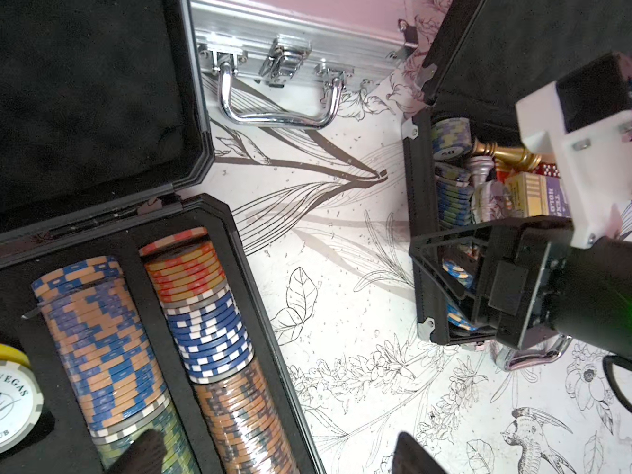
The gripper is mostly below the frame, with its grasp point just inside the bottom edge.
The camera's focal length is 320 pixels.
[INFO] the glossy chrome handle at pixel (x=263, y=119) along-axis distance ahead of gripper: 21.6 cm.
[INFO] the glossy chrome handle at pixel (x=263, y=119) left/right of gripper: Left.
